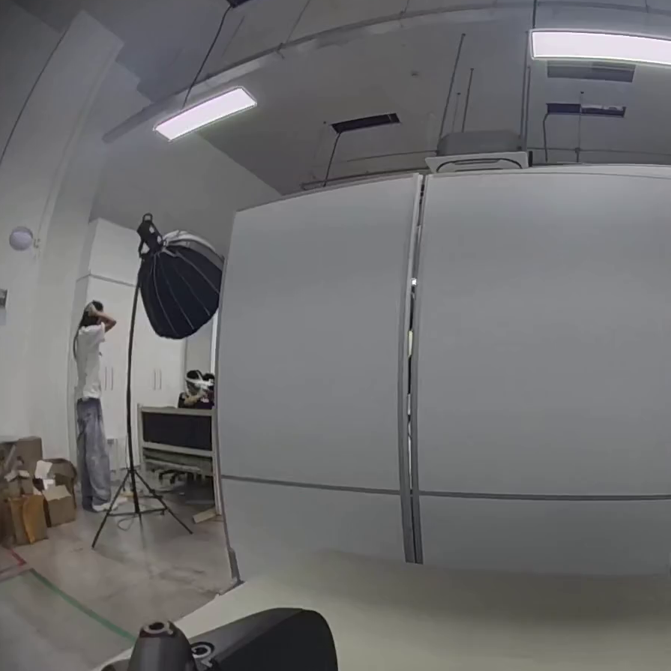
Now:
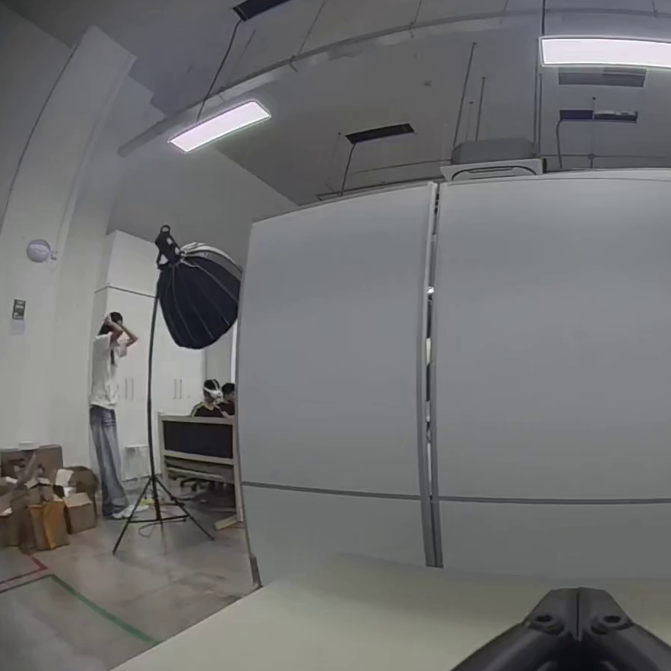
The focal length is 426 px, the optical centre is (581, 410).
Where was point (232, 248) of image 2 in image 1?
[215, 237]
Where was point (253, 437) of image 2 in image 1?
[232, 429]
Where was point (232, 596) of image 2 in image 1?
[211, 591]
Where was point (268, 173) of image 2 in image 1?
[251, 161]
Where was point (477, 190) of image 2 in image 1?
[463, 182]
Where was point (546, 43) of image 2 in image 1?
[536, 35]
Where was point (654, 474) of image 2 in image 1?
[636, 470]
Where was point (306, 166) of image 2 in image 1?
[290, 155]
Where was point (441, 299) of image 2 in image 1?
[424, 291]
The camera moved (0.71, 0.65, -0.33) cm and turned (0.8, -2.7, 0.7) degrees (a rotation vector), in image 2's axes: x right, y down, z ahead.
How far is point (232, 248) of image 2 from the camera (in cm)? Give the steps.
Same point in image 1: (215, 237)
Lens distortion: too large to triangulate
Estimated depth ≈ 597.3 cm
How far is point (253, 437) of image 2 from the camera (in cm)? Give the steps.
Same point in image 1: (232, 429)
Lens distortion: too large to triangulate
Estimated depth ≈ 150.1 cm
